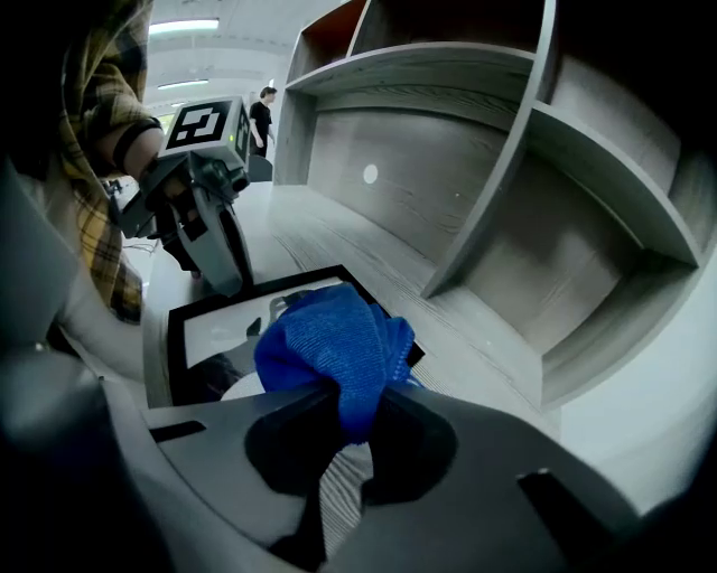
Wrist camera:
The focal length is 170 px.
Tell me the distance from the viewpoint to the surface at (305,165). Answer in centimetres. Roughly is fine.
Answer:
55
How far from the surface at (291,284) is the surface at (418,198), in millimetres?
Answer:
311
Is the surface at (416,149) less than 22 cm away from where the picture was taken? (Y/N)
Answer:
N
